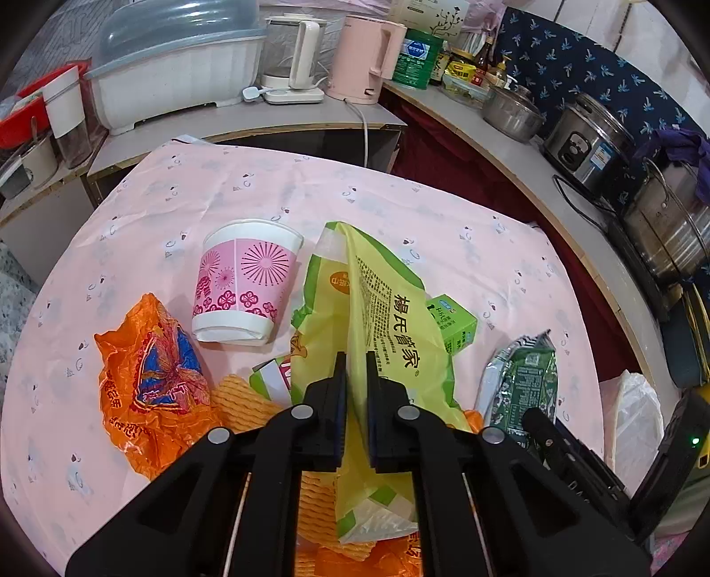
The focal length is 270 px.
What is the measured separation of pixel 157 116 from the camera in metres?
0.40

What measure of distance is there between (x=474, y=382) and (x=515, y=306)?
113mm

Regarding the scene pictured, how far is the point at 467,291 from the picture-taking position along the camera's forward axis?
0.26 meters

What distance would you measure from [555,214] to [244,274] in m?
0.49

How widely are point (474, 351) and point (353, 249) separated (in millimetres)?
163

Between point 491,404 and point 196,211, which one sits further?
point 196,211

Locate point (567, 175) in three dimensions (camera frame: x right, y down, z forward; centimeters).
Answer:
(57.8, -30.8, 53.0)

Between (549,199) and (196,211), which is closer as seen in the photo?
(196,211)

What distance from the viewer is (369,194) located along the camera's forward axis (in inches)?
12.40

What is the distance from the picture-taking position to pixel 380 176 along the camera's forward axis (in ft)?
1.12

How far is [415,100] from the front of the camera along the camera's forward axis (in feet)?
1.79

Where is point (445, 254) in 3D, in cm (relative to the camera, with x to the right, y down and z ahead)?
(9.7, -3.6, 28.4)

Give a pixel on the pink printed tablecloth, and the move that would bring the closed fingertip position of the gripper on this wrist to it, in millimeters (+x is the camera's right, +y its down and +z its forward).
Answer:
[400,200], offset (54, -142, 190)

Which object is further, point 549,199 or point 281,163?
point 549,199

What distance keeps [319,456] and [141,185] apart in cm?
38.2

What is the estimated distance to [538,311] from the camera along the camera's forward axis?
0.27m

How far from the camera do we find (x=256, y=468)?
0.05m

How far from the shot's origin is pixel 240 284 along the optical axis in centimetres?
16.9
